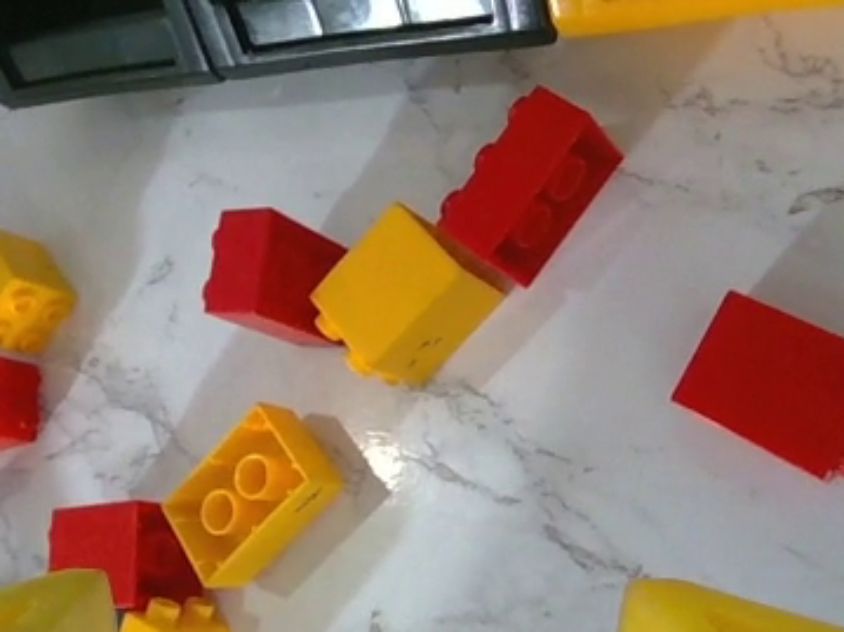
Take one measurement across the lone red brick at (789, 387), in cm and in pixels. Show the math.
Physical span ≈ 3.1 cm
Edge pixels: (759, 445), (822, 327)
Span in the image = √((822 − 759)² + (445 − 327)²) = 134 px
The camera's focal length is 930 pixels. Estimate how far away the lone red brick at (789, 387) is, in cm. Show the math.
Depth = focal length × physical span / span in the image = 930 × 3.1 / 134 = 21.5 cm
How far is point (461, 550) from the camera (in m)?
0.260
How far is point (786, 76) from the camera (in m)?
0.249
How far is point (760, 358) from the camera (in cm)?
21.9
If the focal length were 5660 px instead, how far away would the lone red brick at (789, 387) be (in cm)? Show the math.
Depth = focal length × physical span / span in the image = 5660 × 3.1 / 134 = 130.9 cm
